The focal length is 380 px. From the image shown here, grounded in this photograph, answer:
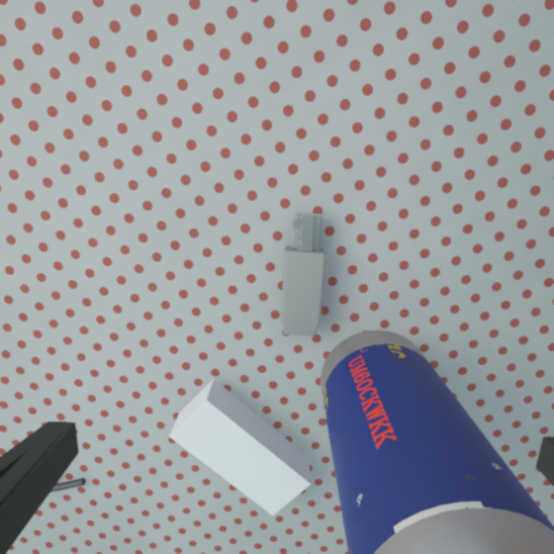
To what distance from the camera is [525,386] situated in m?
0.184

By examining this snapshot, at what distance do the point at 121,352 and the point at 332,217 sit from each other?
4.68 inches

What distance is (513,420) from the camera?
7.46 inches

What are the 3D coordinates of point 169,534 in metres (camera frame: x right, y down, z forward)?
(-0.060, 0.144, 0.213)

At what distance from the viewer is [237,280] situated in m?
0.173

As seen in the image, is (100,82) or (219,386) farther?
(219,386)

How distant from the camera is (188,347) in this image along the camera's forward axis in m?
0.183

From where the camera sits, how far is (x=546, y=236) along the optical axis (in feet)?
0.542

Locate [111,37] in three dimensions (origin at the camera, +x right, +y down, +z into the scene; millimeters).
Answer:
(-64, -93, 148)

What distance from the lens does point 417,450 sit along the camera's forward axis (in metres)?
0.102

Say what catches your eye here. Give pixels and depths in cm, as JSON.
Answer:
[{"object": "plug", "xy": [303, 277], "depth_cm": 15.9}, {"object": "bottle", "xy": [417, 460], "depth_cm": 9.9}, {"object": "block", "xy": [241, 448], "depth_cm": 17.6}]

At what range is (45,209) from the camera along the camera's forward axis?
16.6 centimetres

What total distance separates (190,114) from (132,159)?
31mm

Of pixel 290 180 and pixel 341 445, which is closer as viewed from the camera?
pixel 341 445

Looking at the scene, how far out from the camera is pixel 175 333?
18.1 cm

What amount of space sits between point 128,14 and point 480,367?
214mm

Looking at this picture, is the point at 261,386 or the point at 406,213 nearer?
the point at 406,213

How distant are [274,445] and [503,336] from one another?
0.391ft
